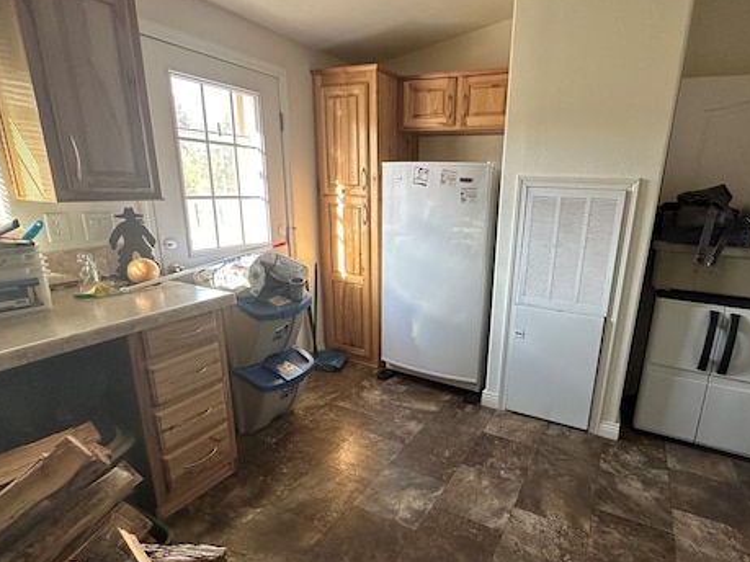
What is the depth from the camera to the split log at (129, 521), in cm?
134.8
